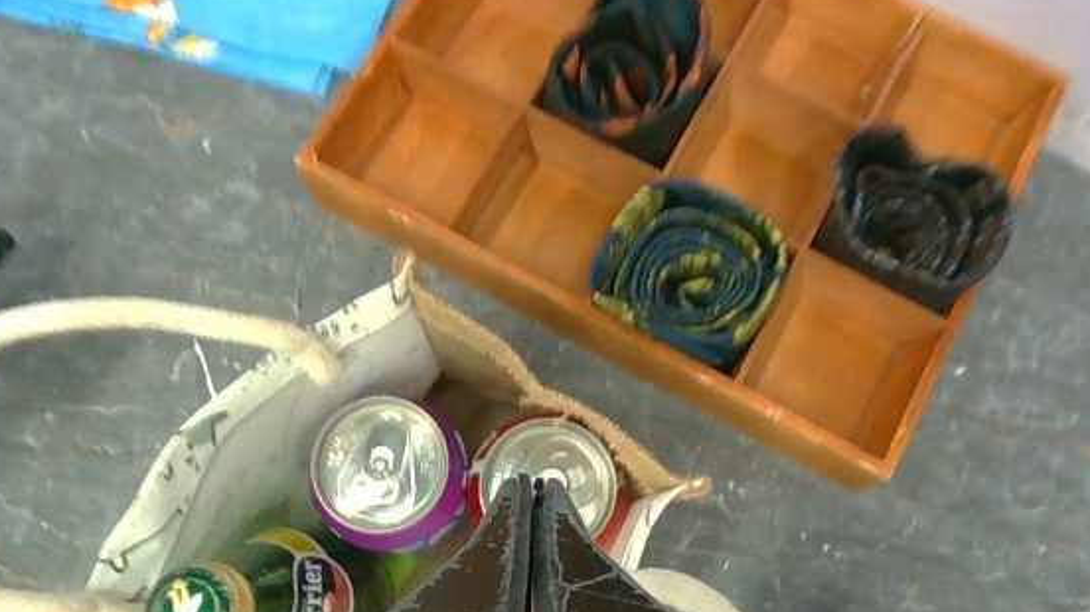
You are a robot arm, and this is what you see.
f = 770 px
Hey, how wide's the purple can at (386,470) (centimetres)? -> 6.0 centimetres.
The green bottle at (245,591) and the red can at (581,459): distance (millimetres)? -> 129 millimetres.
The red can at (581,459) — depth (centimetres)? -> 29.8 centimetres.
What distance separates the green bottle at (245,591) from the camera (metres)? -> 0.228 metres.
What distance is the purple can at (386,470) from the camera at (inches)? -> 11.8 inches.
